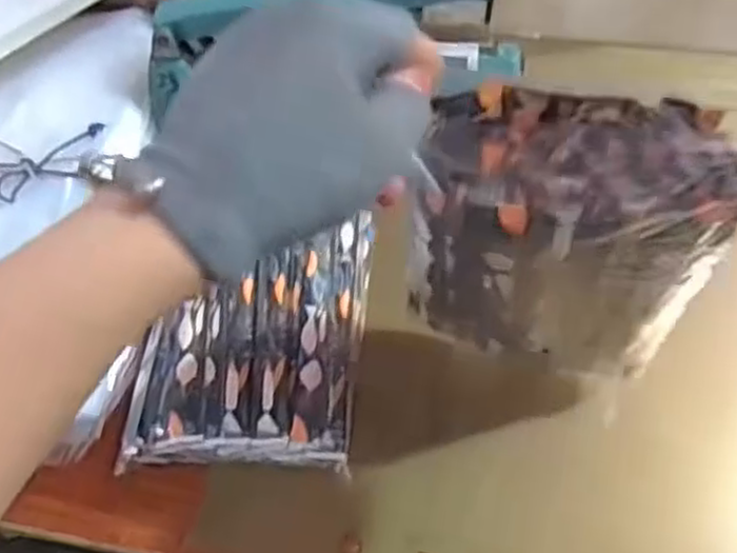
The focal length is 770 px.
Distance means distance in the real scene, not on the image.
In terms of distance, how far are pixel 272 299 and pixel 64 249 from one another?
312 mm

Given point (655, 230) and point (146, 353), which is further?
point (146, 353)

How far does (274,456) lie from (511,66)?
1.106 ft

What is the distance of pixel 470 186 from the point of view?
298 millimetres

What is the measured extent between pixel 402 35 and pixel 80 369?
155 mm

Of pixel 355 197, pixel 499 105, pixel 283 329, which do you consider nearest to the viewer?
pixel 355 197

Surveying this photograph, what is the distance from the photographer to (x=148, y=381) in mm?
532

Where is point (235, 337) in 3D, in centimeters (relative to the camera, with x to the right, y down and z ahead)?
(-9.1, 4.1, 52.3)

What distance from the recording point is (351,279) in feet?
1.808

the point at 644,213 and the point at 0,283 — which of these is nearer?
the point at 0,283

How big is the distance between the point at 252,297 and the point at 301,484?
13.0 cm

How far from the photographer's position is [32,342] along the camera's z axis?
0.752 ft

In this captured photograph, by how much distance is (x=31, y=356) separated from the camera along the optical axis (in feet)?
0.758

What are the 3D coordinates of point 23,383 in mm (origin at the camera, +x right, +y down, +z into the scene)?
(-105, 32, 234)

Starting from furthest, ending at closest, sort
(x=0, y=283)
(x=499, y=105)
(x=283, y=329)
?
(x=283, y=329) → (x=499, y=105) → (x=0, y=283)

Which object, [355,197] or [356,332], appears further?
[356,332]

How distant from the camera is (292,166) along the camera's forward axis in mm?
233

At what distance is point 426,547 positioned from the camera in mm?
492

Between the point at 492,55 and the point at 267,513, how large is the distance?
370 millimetres

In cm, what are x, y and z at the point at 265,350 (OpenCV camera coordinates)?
(-6.9, 4.9, 51.8)

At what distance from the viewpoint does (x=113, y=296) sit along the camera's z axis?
234 millimetres

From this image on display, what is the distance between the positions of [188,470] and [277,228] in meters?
0.384

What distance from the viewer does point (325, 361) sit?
0.512 m
